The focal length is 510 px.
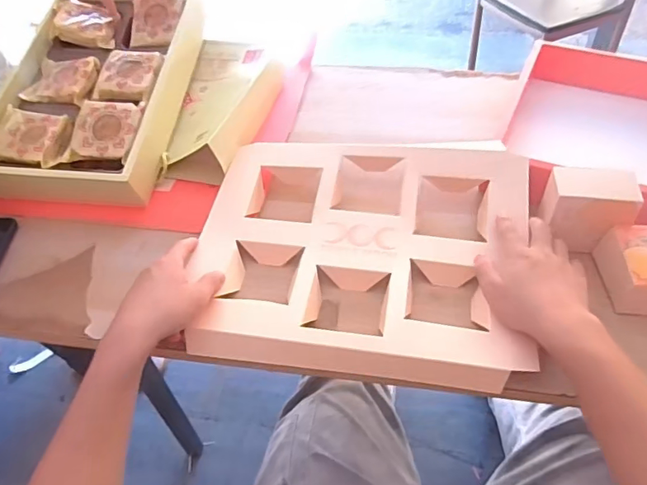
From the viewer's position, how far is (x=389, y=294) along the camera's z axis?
0.557 metres

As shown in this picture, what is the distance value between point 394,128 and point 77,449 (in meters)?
0.592

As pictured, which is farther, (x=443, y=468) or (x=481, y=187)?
(x=443, y=468)

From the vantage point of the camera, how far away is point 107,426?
18.12 inches

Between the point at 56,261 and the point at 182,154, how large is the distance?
21.9cm

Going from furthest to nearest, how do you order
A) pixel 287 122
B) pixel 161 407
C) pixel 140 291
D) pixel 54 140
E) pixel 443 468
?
1. pixel 443 468
2. pixel 161 407
3. pixel 287 122
4. pixel 54 140
5. pixel 140 291

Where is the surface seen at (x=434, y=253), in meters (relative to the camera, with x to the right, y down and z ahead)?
(0.129, 0.013, 0.598)

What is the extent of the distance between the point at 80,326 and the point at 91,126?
0.891ft

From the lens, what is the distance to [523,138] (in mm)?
965

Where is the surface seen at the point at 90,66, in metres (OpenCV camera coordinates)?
(-0.344, -0.260, 0.756)

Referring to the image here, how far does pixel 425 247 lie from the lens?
0.601m

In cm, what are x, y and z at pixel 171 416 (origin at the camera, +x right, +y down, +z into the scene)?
(-31.4, 36.0, 105.7)

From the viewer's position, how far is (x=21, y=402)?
130.8 cm

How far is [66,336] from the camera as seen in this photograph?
0.572 metres

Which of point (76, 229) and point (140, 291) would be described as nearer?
point (140, 291)

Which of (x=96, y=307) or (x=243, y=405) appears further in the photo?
(x=243, y=405)

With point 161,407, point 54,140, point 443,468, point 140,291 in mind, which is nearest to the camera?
point 140,291

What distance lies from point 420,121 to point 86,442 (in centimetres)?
60.9

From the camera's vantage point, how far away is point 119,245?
65.5cm

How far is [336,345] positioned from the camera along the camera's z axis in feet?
1.742

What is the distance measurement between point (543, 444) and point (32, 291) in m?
0.700

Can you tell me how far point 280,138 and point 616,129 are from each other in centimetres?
56.7

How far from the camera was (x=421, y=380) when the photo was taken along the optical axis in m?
0.515
